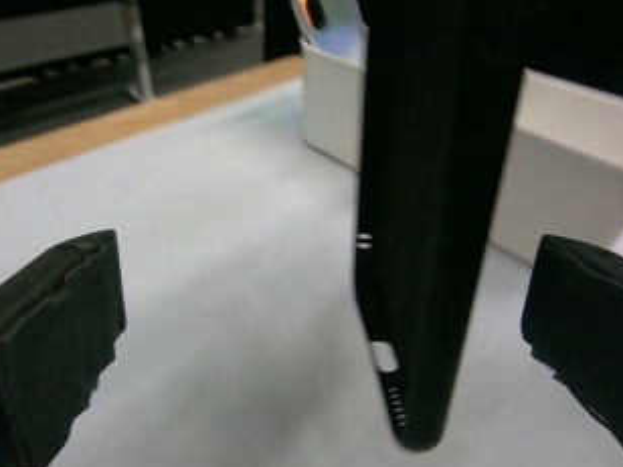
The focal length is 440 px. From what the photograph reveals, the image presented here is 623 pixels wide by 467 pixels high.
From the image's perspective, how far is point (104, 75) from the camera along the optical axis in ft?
6.58

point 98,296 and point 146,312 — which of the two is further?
point 146,312

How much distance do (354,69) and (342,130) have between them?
56 mm

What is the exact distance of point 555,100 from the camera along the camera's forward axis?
361 mm

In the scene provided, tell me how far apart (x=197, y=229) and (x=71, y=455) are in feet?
0.56

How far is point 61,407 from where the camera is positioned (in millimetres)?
68

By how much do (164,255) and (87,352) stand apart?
0.24 m

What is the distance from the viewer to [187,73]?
6.907 feet

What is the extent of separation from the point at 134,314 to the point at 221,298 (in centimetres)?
5.4

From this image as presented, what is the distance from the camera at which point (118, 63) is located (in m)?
2.12

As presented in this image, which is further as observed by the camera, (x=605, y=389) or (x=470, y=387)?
(x=470, y=387)

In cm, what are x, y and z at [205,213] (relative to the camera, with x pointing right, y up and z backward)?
(-8.4, 1.6, -34.1)

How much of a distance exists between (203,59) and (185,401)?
7.602 ft

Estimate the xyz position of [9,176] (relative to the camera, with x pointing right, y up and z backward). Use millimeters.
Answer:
(-281, 53, -389)

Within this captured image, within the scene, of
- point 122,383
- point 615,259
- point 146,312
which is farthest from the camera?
point 146,312

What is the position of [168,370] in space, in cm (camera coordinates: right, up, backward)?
(-7.9, -7.6, -23.7)

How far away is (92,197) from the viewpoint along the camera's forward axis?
34.5cm

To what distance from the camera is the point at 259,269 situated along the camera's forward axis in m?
0.30

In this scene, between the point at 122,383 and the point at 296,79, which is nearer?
the point at 122,383

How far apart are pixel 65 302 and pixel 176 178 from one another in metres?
0.32

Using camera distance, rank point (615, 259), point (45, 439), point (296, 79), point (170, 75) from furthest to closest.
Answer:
point (170, 75) > point (296, 79) > point (615, 259) > point (45, 439)

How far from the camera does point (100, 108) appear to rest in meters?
1.78

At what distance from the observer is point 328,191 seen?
1.239 feet
